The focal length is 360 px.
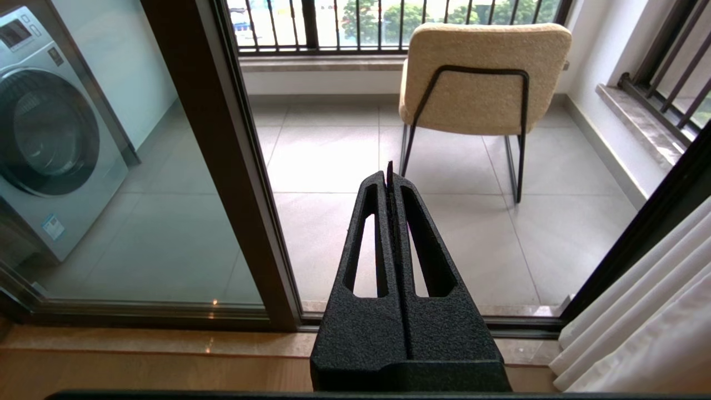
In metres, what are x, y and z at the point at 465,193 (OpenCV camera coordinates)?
(0.546, -0.067, 1.753)

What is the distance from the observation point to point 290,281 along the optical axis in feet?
3.68

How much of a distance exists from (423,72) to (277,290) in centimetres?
92.6

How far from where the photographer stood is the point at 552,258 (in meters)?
1.47

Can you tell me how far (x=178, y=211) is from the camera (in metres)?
0.86

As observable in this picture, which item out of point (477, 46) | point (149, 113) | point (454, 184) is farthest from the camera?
point (454, 184)

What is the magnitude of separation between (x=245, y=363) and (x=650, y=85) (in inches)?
86.00

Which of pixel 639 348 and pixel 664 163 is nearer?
pixel 639 348

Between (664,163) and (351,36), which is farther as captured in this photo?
(351,36)

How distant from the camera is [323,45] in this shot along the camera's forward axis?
2.22 m

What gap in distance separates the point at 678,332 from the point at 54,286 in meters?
1.66

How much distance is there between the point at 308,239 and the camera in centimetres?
158.0

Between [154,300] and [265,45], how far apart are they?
1.66 m

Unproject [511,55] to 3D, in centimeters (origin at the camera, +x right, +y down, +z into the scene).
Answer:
(53.4, -51.2, 120.1)

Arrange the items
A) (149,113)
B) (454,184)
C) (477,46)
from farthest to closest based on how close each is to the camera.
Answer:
1. (454,184)
2. (477,46)
3. (149,113)

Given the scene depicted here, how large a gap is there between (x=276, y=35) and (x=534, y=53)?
1.55 metres

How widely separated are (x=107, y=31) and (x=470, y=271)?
1.34 metres

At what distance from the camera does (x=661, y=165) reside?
1.44 meters

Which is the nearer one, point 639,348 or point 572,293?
point 639,348

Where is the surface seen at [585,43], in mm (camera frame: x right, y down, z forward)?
(1318, -933, 2013)

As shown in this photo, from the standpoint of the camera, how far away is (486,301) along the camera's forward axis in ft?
4.41

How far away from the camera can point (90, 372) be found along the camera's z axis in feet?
3.92

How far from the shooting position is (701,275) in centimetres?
60.8
